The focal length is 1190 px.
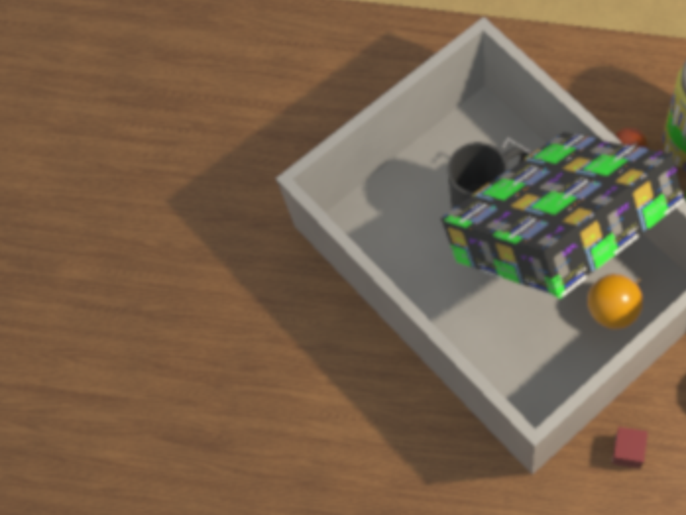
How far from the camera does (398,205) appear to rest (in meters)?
1.392

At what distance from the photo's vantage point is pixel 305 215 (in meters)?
1.298

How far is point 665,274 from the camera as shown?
1315 mm

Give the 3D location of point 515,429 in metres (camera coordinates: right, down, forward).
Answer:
(0.170, 0.170, 1.158)

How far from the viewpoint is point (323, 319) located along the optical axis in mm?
1350

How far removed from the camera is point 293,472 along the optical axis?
4.210 feet

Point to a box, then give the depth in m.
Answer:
(563, 211), 1.158 m

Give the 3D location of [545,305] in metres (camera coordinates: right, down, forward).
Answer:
(0.226, 0.054, 1.319)

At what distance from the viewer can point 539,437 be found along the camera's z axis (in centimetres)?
114.1

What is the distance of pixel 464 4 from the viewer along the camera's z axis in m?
2.285

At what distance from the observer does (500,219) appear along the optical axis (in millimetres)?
1190
